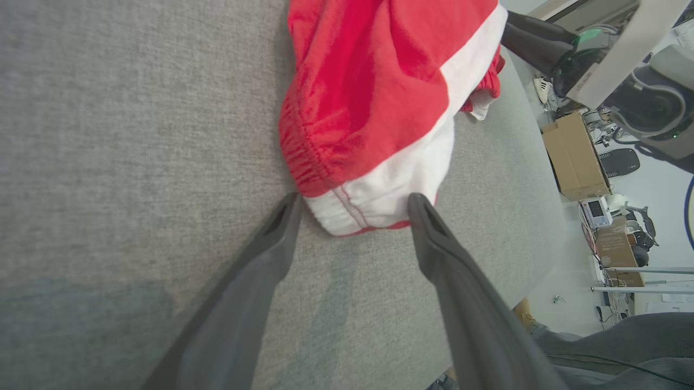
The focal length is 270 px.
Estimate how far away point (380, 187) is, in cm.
9.8
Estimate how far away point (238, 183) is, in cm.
9.6
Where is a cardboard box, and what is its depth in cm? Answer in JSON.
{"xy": [582, 179], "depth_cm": 191.8}
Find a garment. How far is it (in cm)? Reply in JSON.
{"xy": [396, 56], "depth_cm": 11.2}
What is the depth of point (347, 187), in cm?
9.7
